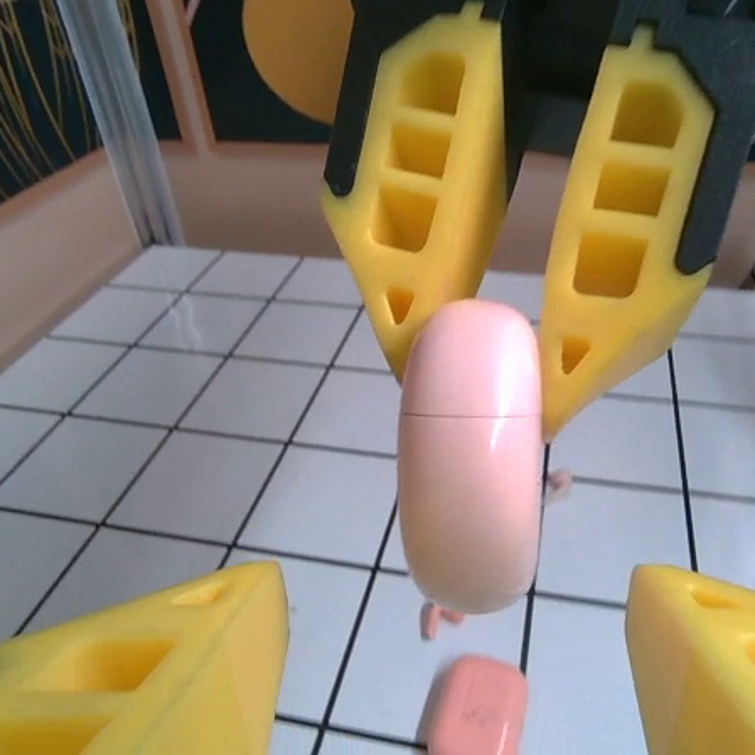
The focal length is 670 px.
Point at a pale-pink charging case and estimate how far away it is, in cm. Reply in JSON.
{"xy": [471, 442], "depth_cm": 9.1}
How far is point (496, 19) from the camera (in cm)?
11.2
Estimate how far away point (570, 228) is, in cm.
10.9
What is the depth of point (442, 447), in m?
0.092
